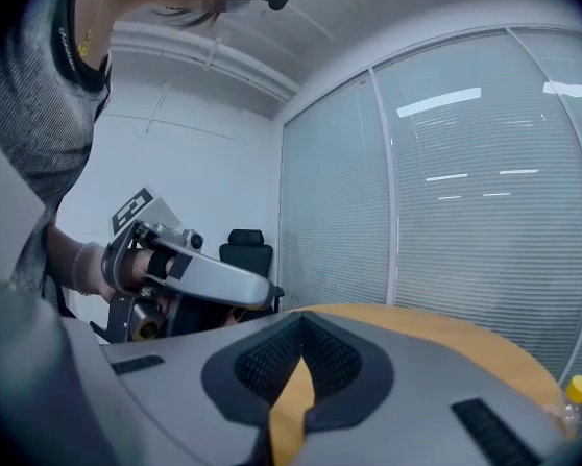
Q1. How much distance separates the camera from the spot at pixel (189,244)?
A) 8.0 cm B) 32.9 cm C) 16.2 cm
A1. C

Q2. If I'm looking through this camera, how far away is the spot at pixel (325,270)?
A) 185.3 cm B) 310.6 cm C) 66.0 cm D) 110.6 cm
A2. D

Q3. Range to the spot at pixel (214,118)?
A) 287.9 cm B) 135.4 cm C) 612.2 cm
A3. B

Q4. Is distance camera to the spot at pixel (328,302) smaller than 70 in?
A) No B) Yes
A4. B

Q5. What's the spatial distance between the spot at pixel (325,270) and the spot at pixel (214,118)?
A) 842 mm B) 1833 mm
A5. B

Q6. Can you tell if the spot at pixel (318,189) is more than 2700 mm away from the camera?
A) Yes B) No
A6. B

